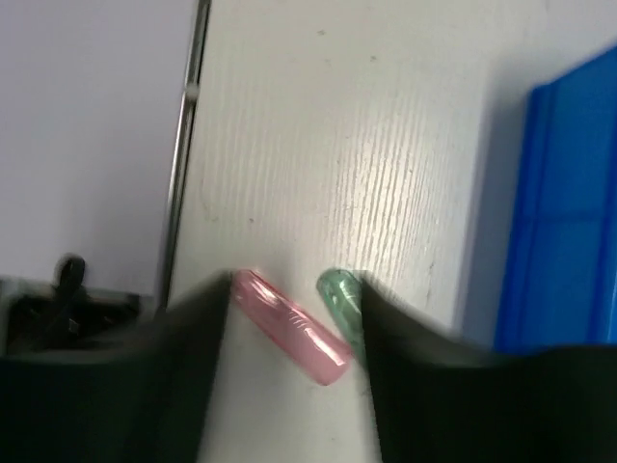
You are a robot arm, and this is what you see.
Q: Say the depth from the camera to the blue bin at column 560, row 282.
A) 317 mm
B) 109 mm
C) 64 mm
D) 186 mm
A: D
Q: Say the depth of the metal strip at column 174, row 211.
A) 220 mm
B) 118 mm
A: A
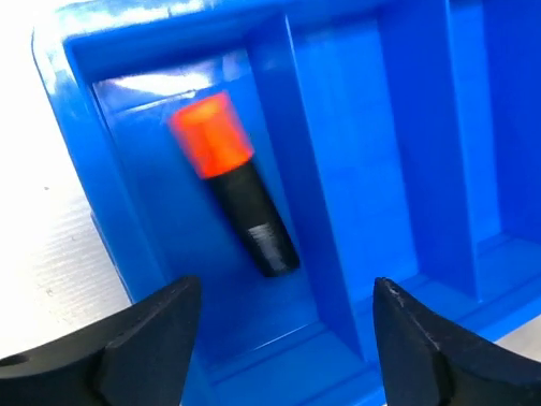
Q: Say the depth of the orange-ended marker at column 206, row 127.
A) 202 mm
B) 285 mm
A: A
